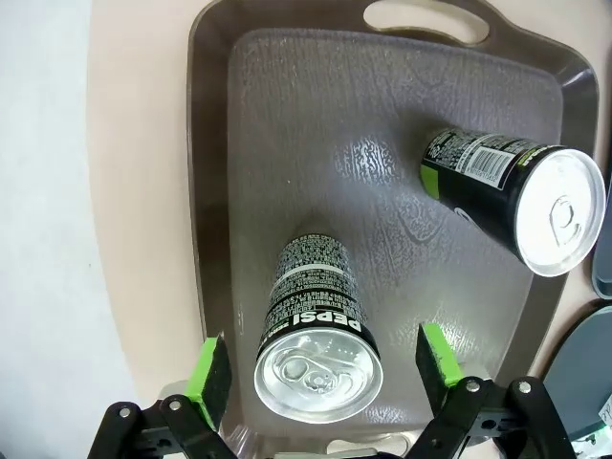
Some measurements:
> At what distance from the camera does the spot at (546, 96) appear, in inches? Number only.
7.9
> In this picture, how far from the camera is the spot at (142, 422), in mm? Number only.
87
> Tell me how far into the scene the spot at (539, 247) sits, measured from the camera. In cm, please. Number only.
11.3
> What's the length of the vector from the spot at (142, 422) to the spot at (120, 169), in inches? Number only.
7.4
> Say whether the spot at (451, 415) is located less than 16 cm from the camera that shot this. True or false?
true
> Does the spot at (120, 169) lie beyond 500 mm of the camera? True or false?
false
